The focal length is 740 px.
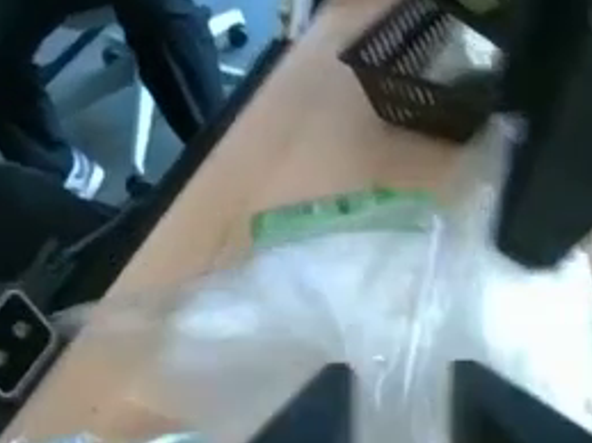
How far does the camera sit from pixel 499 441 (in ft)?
0.258

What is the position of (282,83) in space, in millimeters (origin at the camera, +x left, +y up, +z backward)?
(9, 99, -540)

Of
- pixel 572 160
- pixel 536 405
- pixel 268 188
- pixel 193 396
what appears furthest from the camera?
pixel 268 188

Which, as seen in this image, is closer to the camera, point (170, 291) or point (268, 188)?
point (170, 291)

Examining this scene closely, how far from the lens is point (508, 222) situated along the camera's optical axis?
121 millimetres

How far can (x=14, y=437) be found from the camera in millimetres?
370

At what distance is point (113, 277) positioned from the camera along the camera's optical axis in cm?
43.5

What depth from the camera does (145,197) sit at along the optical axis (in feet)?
1.578

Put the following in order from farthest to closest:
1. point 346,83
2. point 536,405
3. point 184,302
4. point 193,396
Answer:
point 346,83 > point 184,302 > point 193,396 > point 536,405

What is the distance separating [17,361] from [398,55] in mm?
278

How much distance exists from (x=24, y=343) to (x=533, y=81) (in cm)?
32.3

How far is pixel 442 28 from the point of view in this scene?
1.545 ft

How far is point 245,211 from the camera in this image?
0.451 meters

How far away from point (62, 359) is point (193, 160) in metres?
0.161

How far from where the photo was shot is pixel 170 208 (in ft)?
1.537

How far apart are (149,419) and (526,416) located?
0.303 m

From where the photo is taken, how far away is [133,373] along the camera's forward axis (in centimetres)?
38.3

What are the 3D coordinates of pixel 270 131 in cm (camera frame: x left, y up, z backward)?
(1.6, 6.0, -50.2)

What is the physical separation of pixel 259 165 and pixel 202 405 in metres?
0.175

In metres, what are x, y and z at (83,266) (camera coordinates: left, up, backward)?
(0.120, -0.026, -0.429)

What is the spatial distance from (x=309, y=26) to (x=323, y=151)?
0.153 meters

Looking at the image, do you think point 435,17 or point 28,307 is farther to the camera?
point 435,17

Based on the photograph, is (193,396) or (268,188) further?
(268,188)
